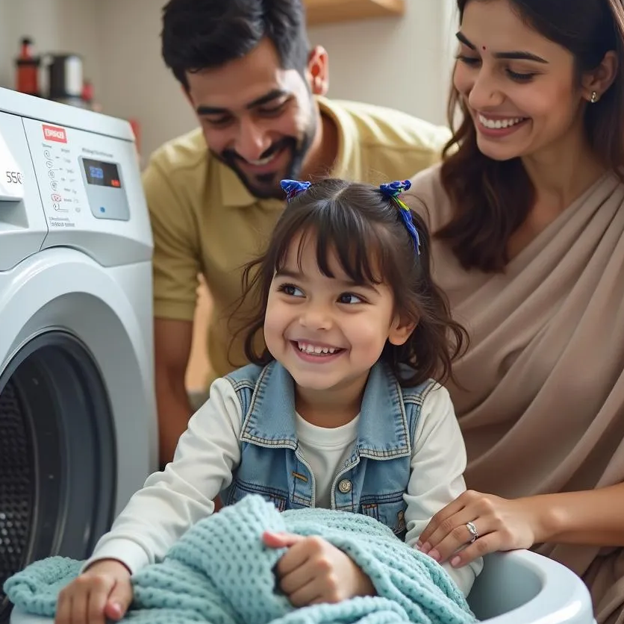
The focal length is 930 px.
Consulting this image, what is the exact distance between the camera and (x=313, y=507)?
3.51ft

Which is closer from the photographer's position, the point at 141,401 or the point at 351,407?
the point at 351,407

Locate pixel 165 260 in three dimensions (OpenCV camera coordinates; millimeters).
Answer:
(-260, -92, 1662)

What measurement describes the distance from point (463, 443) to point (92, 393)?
1.74 ft

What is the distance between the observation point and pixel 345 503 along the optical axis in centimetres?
107

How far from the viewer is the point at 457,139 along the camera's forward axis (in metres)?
1.42

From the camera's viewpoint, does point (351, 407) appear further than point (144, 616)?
Yes

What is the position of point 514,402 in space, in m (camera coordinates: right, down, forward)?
(0.28, 0.13, 1.30)

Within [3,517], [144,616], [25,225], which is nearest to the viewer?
[144,616]

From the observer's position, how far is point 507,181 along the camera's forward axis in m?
1.39

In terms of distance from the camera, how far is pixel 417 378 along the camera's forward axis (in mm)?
1159

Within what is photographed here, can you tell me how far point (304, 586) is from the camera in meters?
0.80

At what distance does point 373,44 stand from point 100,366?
4.88 ft

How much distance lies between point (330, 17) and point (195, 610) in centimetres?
196

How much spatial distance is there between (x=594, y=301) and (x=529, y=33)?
0.36 meters

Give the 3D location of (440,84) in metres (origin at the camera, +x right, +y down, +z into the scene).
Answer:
(0.33, -0.59, 2.40)

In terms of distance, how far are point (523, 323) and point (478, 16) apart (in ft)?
1.38

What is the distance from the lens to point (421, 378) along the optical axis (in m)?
1.16

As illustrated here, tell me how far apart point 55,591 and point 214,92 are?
92 cm

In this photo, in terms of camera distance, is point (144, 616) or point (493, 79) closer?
point (144, 616)

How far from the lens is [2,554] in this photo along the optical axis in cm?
123

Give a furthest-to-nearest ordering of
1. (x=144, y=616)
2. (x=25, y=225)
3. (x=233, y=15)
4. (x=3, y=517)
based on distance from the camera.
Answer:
(x=233, y=15), (x=3, y=517), (x=25, y=225), (x=144, y=616)

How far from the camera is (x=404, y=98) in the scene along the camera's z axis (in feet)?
8.08
